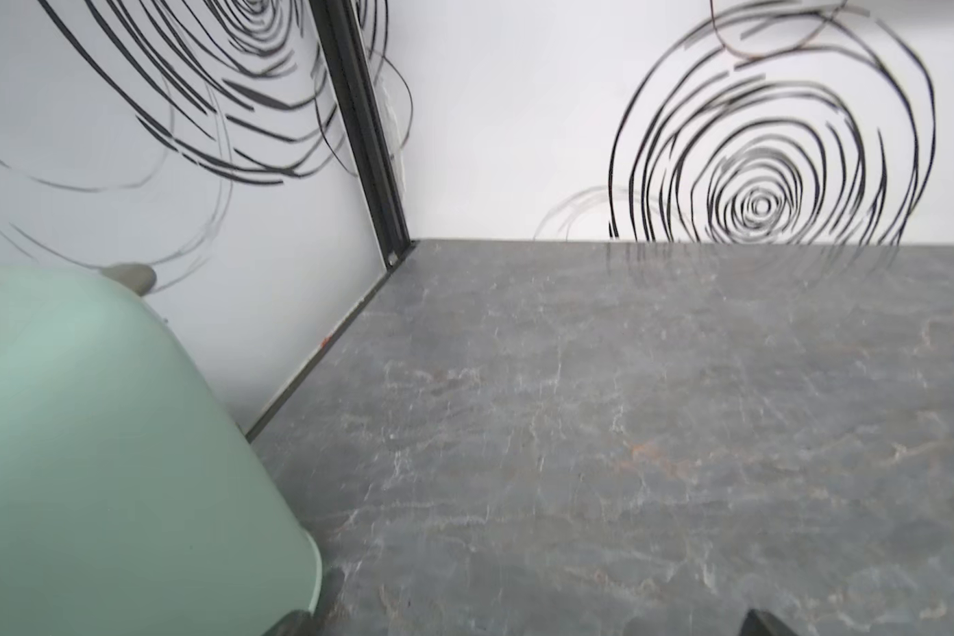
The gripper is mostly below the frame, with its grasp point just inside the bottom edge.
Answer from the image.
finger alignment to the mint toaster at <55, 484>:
left by 117 millimeters; up by 12 millimeters
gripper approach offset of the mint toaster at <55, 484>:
27 millimeters
